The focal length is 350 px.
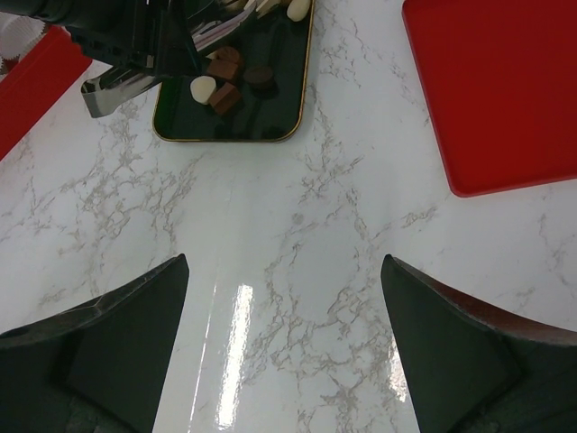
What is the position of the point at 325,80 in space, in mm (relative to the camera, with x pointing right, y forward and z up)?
(46, 412, 160)

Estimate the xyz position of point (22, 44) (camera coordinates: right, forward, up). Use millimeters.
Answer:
(-375, 494, 245)

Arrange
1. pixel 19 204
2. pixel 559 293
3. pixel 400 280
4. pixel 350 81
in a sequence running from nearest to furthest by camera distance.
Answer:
pixel 400 280
pixel 559 293
pixel 350 81
pixel 19 204

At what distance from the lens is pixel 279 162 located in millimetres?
398

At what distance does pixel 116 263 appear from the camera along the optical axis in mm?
409

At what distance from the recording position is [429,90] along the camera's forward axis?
1.251ft

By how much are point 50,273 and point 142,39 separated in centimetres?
31.5

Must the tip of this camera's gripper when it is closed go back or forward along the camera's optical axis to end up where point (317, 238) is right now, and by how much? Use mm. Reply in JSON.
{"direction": "forward", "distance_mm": 218}

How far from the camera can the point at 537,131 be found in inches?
13.67

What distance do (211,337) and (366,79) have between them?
1.088 ft

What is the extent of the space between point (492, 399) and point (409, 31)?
1.393 feet

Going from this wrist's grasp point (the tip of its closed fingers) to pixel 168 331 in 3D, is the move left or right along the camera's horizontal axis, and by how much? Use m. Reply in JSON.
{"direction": "left", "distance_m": 0.041}

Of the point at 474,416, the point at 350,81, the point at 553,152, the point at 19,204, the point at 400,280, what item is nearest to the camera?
the point at 474,416

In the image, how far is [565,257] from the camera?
317mm

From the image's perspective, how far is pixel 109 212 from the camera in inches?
16.84

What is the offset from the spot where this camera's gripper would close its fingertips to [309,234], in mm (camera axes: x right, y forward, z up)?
(26, 221, 2)

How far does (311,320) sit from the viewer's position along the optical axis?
34.8 cm

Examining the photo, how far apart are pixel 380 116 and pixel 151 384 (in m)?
0.35

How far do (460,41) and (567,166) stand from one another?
0.17 m

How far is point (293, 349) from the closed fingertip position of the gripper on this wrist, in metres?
0.22

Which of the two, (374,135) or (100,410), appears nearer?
(100,410)

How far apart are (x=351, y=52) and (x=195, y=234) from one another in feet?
0.92

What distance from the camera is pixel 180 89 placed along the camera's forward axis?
0.45 m

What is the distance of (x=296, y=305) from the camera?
13.97 inches

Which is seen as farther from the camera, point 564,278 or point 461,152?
point 461,152

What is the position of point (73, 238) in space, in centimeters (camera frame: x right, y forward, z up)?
(-26.3, 43.0, -2.6)

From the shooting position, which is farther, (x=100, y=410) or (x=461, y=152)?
(x=461, y=152)
